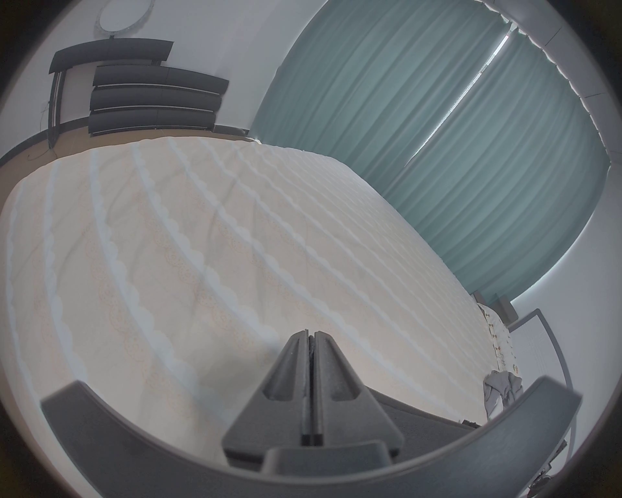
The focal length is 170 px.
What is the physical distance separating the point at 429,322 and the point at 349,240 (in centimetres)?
28.9

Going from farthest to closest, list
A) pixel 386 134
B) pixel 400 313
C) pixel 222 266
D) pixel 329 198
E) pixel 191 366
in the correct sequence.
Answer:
pixel 386 134
pixel 329 198
pixel 400 313
pixel 222 266
pixel 191 366

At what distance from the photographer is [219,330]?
13.3cm

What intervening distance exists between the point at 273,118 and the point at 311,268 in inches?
76.18

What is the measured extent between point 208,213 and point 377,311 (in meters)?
0.307

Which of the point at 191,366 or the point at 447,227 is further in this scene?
the point at 447,227

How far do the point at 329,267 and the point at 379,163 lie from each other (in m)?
1.279

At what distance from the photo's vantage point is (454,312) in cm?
49.2

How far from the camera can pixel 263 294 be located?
0.182 m

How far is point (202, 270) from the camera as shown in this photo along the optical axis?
0.160 meters

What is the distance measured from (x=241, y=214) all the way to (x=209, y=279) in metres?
0.121

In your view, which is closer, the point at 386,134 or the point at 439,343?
the point at 439,343

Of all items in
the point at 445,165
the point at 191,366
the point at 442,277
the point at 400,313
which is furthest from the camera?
the point at 445,165

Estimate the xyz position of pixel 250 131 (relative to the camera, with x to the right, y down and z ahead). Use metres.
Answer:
(-0.711, -1.412, 1.711)

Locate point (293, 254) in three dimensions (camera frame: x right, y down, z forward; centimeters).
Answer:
(-2.4, 0.8, 25.0)

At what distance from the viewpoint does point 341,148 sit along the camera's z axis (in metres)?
1.305

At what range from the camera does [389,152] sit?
1129mm

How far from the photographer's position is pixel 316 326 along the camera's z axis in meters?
0.191

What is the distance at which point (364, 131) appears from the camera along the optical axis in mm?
1156

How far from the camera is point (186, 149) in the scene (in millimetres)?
255

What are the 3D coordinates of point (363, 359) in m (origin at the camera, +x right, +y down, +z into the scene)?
(0.071, 0.144, 0.191)

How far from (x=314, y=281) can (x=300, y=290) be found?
2.9 cm

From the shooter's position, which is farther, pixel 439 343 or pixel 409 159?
pixel 409 159
